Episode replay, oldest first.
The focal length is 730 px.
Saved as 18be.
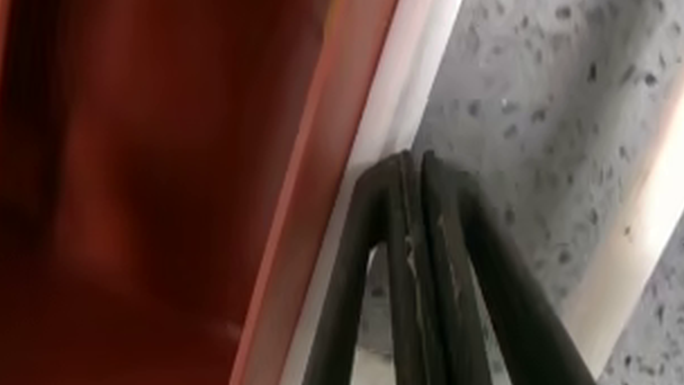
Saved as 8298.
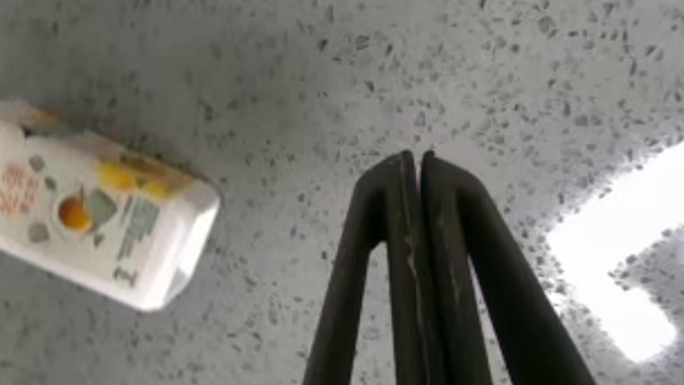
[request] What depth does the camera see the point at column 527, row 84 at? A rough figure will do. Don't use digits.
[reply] ten inches
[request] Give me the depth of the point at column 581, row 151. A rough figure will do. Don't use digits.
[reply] ten inches
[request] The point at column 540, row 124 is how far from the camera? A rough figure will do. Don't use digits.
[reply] ten inches
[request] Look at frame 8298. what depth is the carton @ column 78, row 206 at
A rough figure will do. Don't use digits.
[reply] nine inches
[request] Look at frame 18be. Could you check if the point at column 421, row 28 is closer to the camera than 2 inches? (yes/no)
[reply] no
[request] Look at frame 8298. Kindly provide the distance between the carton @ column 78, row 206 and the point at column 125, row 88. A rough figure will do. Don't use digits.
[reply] two inches
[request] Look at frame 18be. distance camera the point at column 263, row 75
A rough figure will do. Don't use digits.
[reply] six inches
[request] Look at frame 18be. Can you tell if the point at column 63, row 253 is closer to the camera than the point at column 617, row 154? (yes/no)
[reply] no
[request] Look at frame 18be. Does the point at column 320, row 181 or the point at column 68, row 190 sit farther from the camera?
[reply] the point at column 68, row 190
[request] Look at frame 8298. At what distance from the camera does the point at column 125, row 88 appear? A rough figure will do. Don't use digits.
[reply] eleven inches
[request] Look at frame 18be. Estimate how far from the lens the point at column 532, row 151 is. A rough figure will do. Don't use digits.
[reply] six inches
